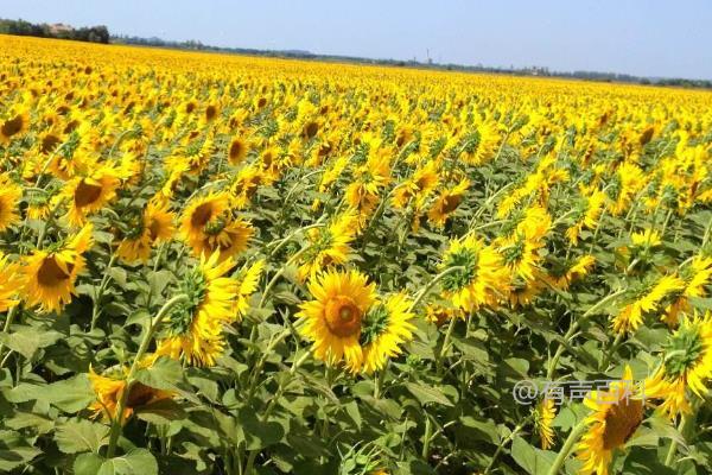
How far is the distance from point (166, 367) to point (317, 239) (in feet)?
4.35

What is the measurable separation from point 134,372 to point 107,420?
14.7 inches

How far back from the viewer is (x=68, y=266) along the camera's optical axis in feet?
8.54

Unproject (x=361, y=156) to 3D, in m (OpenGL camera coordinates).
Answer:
(0.04, 0.63, -5.14)

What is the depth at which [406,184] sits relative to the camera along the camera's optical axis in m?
4.71

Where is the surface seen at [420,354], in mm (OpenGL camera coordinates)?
(266, -481, -2723)

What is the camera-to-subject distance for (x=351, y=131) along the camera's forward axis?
875 centimetres

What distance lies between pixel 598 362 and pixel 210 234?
2.16m

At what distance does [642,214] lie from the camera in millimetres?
7328

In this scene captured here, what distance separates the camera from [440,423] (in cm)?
338

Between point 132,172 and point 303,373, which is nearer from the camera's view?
point 303,373

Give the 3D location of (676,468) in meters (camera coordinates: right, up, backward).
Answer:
(1.28, -0.92, -2.63)

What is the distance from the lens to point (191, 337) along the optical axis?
2016mm

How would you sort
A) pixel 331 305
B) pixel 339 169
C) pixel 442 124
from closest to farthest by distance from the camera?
pixel 331 305, pixel 339 169, pixel 442 124

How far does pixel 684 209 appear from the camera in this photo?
6199 millimetres

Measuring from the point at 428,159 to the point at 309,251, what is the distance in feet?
8.56

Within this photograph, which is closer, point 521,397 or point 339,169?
point 521,397

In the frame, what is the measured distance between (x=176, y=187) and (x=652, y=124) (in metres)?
9.47

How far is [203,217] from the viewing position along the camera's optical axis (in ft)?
10.3

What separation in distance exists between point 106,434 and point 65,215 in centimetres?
159

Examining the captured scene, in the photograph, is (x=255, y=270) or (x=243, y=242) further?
(x=243, y=242)

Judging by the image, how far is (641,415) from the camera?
2023 millimetres

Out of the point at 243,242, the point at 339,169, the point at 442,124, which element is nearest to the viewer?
the point at 243,242
